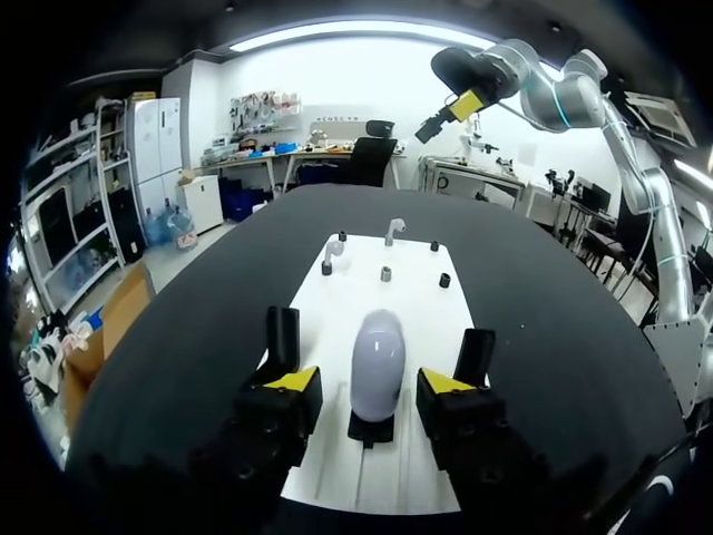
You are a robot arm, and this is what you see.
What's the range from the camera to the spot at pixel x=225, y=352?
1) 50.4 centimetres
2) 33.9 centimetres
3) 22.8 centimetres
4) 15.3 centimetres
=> 4
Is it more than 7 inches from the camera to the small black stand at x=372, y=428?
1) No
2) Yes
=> 1
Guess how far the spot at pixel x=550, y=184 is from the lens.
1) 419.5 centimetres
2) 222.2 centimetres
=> 2
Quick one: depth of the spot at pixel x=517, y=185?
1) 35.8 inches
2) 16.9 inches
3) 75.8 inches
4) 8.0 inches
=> 3
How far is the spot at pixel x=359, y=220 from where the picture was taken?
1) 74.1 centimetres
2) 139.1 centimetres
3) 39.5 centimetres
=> 3
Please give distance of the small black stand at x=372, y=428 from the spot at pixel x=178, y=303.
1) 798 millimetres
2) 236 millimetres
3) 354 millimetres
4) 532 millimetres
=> 2
